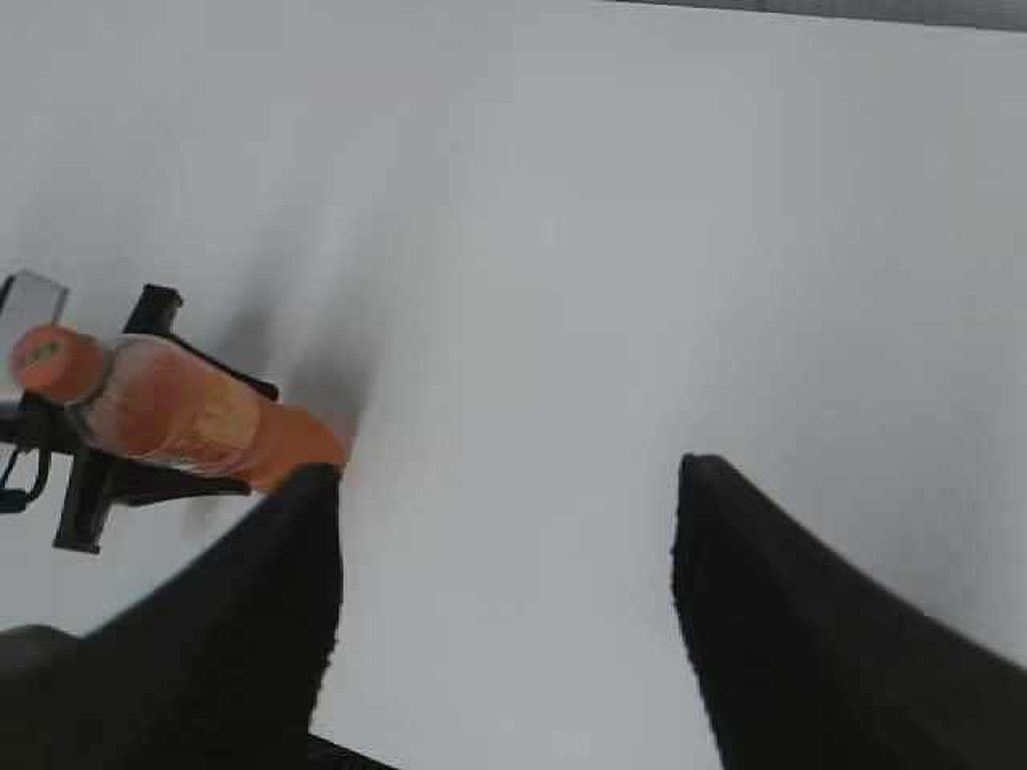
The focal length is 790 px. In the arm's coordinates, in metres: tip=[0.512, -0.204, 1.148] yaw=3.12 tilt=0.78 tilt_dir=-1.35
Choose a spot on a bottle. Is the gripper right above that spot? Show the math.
Bottle: at (148, 401)
Where the gripper would land: (647, 594)
Error right in the picture ≈ -0.215 m
Error up in the picture ≈ 0.085 m
Picture right, in the arm's axes = (cos(yaw), sin(yaw)) = (cos(3.12), sin(3.12)) = (-1.000, 0.022)
Picture up, in the arm's axes = (-sin(yaw), cos(yaw)) = (-0.022, -1.000)
Move = error right · picture right + error up · picture up = -0.215 · (-1.000, 0.022) + 0.085 · (-0.022, -1.000) = (0.213, -0.090) m
Goal = tip + move = (0.512, -0.204) + (0.213, -0.090) = (0.725, -0.294) m
Length of the move = √(0.213² + (-0.090)²) = 0.231 m
Lined up (within 0.02 m)? 0.231 ≥ 0.02, so no
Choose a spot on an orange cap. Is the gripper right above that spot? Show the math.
Orange cap: at (58, 361)
Where the gripper would land: (647, 594)
Error right in the picture ≈ -0.225 m
Error up in the picture ≈ 0.092 m
Picture right, in the arm's axes = (cos(yaw), sin(yaw)) = (cos(3.12), sin(3.12)) = (-1.000, 0.022)
Picture up, in the arm's axes = (-sin(yaw), cos(yaw)) = (-0.022, -1.000)
Move = error right · picture right + error up · picture up = -0.225 · (-1.000, 0.022) + 0.092 · (-0.022, -1.000) = (0.223, -0.097) m
Goal = tip + move = (0.512, -0.204) + (0.223, -0.097) = (0.735, -0.301) m
Length of the move = √(0.223² + (-0.097)²) = 0.243 m
Lined up (within 0.02 m)? 0.243 ≥ 0.02, so no
